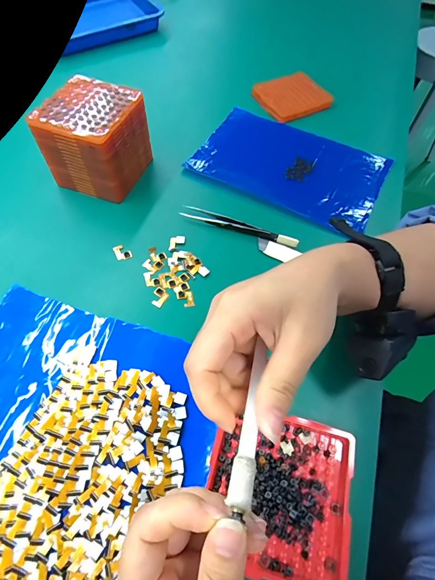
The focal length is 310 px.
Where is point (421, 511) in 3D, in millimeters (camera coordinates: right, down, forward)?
(147, 159, 223)

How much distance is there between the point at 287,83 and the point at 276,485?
508mm

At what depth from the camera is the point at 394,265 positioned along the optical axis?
0.763 ft

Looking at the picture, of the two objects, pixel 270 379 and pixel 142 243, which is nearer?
pixel 270 379

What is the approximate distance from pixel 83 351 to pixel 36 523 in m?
0.119

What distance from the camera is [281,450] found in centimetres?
23.1

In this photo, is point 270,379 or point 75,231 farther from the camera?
point 75,231

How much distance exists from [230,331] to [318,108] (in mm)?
417

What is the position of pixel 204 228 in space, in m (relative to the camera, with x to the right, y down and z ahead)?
(-0.014, -0.066, 0.332)

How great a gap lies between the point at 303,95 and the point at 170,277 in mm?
343

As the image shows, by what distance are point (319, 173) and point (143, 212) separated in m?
0.220

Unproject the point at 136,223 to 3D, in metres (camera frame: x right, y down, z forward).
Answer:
(-0.089, -0.072, 0.338)

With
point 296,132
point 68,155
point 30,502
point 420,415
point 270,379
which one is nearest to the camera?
point 270,379

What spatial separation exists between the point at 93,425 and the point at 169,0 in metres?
0.795

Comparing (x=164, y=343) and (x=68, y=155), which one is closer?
(x=164, y=343)

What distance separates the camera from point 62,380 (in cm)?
25.4

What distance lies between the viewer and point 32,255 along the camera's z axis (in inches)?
12.37

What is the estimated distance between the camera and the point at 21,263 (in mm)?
311

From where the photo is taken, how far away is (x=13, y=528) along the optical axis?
207 millimetres

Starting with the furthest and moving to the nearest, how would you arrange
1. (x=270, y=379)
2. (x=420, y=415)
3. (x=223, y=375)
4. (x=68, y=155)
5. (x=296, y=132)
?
(x=296, y=132), (x=68, y=155), (x=420, y=415), (x=223, y=375), (x=270, y=379)

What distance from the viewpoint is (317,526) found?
8.25 inches

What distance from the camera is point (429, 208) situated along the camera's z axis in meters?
0.303

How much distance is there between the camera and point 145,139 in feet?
1.169
